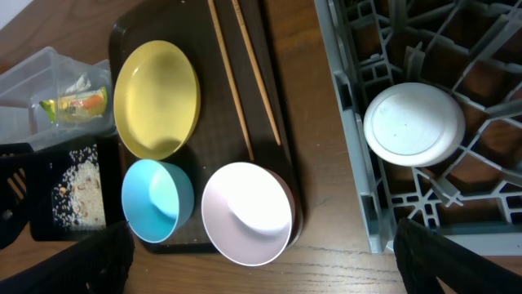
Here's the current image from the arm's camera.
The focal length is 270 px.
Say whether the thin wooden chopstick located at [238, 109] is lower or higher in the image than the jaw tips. In the image, the thin wooden chopstick located at [238, 109] appears higher than the jaw tips.
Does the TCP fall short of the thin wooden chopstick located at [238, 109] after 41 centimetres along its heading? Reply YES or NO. NO
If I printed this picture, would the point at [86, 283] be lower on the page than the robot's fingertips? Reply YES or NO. YES.
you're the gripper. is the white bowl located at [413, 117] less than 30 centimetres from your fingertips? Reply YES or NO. YES
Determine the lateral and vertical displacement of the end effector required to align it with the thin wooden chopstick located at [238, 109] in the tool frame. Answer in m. Move 0.029 metres to the left and 0.032 metres down.
